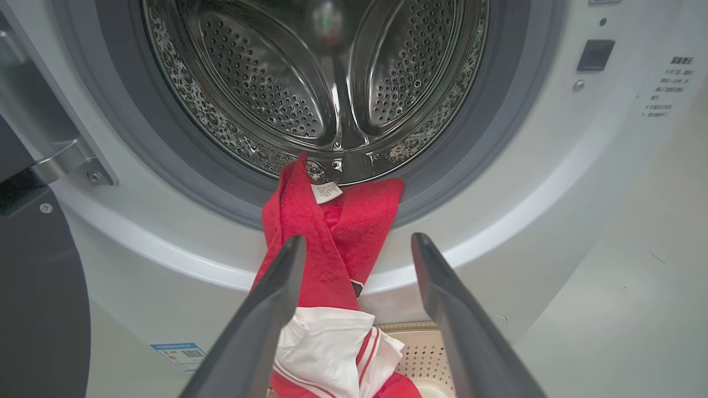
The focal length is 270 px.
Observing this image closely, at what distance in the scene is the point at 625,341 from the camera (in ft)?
1.76

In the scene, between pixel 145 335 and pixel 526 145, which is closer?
pixel 526 145

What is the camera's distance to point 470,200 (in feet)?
0.91

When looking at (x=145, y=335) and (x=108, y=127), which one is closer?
(x=108, y=127)

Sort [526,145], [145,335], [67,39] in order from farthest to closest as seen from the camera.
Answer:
[145,335], [526,145], [67,39]

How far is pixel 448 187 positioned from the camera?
270 millimetres

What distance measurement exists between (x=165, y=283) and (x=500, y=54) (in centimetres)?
37.3

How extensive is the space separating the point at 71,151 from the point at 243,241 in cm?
15.2

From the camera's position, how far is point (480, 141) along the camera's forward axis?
0.769 ft

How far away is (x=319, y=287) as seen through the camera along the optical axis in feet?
0.88

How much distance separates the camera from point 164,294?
0.933 feet

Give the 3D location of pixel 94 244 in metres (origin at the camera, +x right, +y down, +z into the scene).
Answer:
(-0.247, 0.031, 0.246)

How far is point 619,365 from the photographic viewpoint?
49.8 cm

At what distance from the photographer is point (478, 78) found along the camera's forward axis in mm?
226

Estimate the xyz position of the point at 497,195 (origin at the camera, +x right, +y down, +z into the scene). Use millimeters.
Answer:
(144, -16, 271)

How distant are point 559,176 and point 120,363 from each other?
62.6cm

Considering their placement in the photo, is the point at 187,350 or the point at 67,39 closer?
the point at 67,39

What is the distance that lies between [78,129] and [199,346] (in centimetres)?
28.3

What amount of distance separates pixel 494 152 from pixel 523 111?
0.131 ft

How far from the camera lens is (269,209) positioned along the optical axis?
0.809ft

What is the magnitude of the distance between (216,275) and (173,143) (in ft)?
0.44

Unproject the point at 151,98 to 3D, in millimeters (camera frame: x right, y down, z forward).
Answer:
(-161, -89, 208)

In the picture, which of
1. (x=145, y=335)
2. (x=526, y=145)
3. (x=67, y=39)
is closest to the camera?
(x=67, y=39)
